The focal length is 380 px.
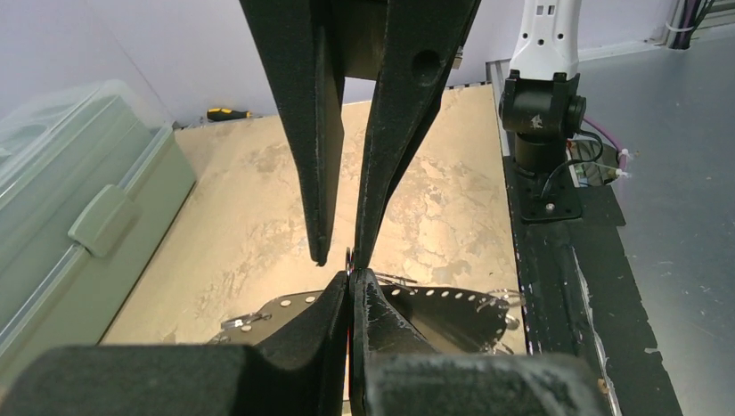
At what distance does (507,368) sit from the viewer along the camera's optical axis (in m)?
0.033

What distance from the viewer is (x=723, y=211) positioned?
40.8 centimetres

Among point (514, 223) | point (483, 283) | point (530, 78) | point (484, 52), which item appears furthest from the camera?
point (484, 52)

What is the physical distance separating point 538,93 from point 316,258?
361mm

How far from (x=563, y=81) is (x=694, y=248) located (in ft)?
0.733

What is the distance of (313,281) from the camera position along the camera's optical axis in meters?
0.500

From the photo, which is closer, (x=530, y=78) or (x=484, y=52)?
(x=530, y=78)

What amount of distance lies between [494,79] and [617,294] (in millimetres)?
445

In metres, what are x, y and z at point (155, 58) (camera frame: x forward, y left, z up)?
(0.825, 0.453, 0.320)

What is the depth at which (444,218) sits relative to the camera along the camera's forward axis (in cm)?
51.3

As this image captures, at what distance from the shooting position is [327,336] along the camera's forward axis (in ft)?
0.271

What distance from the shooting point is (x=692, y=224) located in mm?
408

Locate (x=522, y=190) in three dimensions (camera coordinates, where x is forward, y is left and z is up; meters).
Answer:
(0.495, -0.203, 0.023)

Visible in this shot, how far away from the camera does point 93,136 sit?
1.775 ft

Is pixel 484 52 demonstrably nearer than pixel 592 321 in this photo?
No

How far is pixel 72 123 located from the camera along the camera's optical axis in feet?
1.725

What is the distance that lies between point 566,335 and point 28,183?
24.68 inches

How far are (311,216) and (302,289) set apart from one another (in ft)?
1.269

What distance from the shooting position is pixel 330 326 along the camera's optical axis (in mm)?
89

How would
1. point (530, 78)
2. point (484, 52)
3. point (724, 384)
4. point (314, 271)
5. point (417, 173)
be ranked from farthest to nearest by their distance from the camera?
point (484, 52)
point (417, 173)
point (314, 271)
point (530, 78)
point (724, 384)

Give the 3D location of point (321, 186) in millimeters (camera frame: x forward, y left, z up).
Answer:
(123, 15, 7)

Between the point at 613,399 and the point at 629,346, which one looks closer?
the point at 613,399

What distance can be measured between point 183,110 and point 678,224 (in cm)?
97.0
